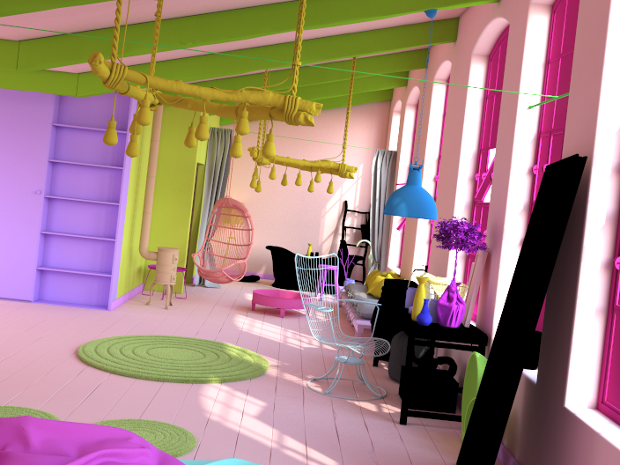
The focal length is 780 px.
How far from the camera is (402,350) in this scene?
797 centimetres

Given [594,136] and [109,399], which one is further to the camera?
[109,399]

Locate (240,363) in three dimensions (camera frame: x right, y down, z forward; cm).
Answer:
(-69, 131, 789)

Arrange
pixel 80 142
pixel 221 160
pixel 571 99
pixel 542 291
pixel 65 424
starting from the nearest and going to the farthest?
1. pixel 65 424
2. pixel 542 291
3. pixel 571 99
4. pixel 80 142
5. pixel 221 160

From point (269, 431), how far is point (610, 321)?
8.61ft

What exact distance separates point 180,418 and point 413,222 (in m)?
5.94

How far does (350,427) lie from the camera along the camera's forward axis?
20.6ft

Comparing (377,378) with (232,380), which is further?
(377,378)

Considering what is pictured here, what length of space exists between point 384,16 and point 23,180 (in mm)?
5386

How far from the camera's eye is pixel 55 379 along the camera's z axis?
6721 millimetres

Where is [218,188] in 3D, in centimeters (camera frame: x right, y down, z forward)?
(-160, -78, 1367)

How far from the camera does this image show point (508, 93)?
6745 mm

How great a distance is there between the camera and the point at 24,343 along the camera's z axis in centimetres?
788

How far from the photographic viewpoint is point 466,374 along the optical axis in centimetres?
632

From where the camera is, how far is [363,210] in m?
15.7

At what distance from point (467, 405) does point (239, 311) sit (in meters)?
5.55

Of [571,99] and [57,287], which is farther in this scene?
[57,287]

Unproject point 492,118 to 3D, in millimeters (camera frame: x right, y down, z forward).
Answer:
(1905, -1190, 8100)

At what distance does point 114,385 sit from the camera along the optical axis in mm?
6735

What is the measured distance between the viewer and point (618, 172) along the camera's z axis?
185 inches

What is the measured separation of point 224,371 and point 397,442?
2.07m

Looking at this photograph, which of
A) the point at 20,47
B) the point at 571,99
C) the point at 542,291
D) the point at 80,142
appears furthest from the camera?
the point at 80,142

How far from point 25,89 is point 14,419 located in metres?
6.13
